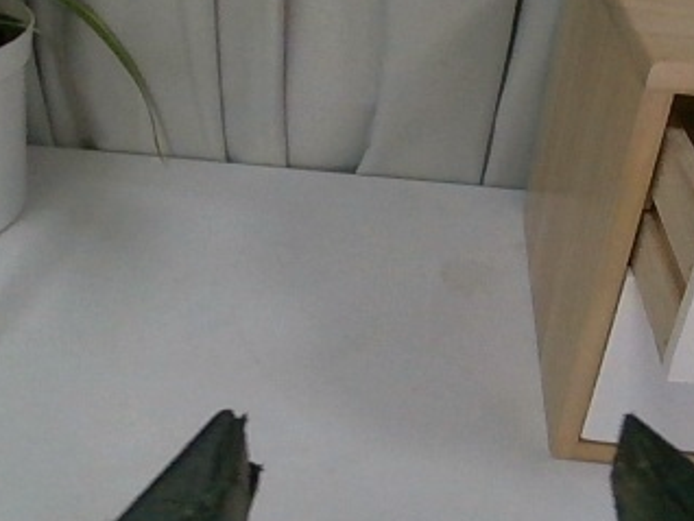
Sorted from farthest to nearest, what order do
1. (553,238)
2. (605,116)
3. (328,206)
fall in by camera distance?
(328,206)
(553,238)
(605,116)

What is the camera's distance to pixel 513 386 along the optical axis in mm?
499

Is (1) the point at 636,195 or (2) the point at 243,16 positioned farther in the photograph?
(2) the point at 243,16

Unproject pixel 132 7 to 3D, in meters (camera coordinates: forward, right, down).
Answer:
(0.644, -0.159, -0.187)

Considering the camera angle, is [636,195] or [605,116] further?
[605,116]

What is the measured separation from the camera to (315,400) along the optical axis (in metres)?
0.483

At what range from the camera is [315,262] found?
0.600 m

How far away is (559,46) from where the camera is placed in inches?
22.70

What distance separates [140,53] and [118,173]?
9.6 centimetres

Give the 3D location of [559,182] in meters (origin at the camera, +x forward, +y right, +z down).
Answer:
(0.515, 0.125, -0.046)

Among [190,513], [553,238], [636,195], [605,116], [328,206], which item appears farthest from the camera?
[328,206]

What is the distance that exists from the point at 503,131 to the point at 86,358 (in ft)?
1.147

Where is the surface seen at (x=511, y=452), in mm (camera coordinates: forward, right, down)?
(452, 86, 100)

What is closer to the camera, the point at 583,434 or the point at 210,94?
the point at 583,434

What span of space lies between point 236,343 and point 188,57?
0.254m

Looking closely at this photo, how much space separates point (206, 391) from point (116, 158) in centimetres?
30.0

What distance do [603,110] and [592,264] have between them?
7.6cm

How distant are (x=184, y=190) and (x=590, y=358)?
1.219 ft

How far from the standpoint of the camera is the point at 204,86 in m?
0.678

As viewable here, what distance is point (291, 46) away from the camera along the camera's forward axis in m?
0.654

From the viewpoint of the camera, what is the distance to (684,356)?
0.314 m

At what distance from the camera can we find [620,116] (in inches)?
14.89

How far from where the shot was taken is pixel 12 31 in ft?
1.888
